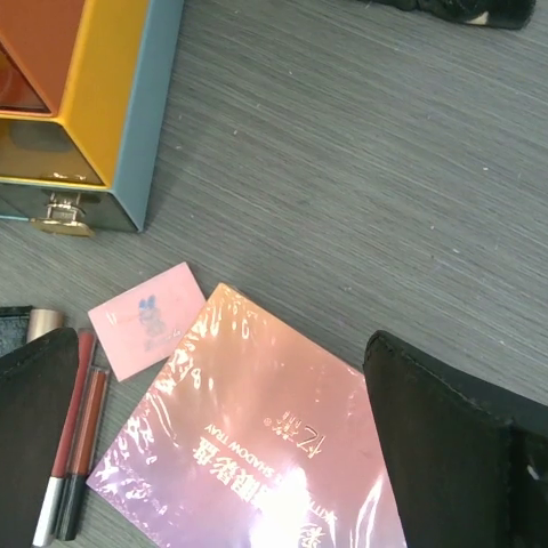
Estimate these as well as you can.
After rotating the image 180 degrees, would the small pink card at (143,320) be shown lower than the pink palette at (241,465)? yes
Looking from the camera, where would a wedge on the pink palette stop it from drifting sideways into the small pink card at (143,320), right or left? left
Scrolling through this picture from its lower end, which of the small pink card at (143,320) or the pink palette do you come across first? the pink palette
Cutting the photo along a vertical line between the pink palette and the small pink card at (143,320), which half, left or right, would the small pink card at (143,320) end up in? left
